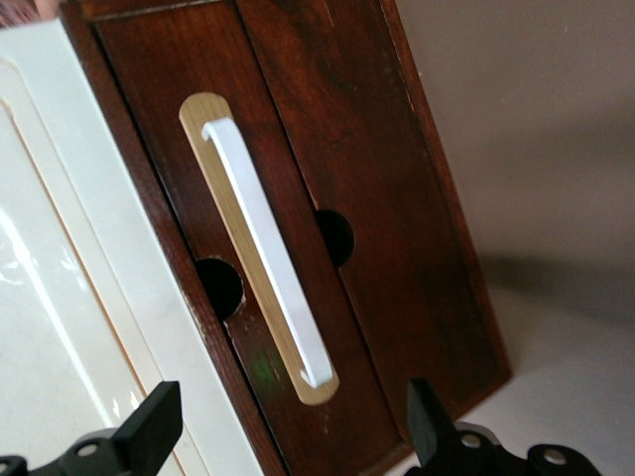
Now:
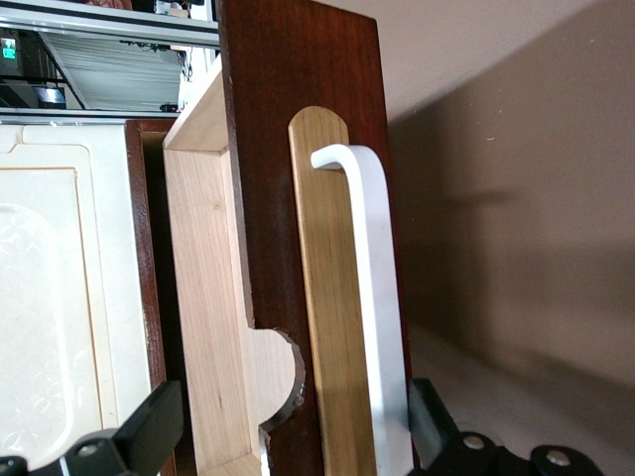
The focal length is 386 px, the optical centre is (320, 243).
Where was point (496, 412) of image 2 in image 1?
out of view
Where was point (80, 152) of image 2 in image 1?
[1, 71]
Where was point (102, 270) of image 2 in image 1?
[104, 249]
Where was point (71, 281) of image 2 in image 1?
[64, 277]
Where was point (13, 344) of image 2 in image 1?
[11, 391]
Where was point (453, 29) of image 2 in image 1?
out of view
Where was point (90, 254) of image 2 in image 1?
[78, 230]
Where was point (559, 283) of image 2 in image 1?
out of view
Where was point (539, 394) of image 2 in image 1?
out of view
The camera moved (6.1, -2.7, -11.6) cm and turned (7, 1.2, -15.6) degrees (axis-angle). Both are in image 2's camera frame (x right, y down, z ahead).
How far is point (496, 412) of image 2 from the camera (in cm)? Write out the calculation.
In image 1: out of view, so can't triangulate
Estimated depth ≈ 24.0 cm
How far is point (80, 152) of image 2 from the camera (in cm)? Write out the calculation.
In image 1: (1, 71)
Lens distortion: small
Corrected for the turn = (1, 71) rotated by (-7, -1.2, 15.6) degrees = (56, 47)
Shift in y = 47 − 152 = -105 px
Pixels from centre = 47 − 243 = -196 px
Depth = (focal length × move down − pixels from centre × move ahead) ÷ shift = (386 × (-2.7) − (-196) × (-11.6)) ÷ (-105) = (-1042.2 − 2273.6) ÷ (-105) = -3315.8 ÷ (-105) = 31.6 cm
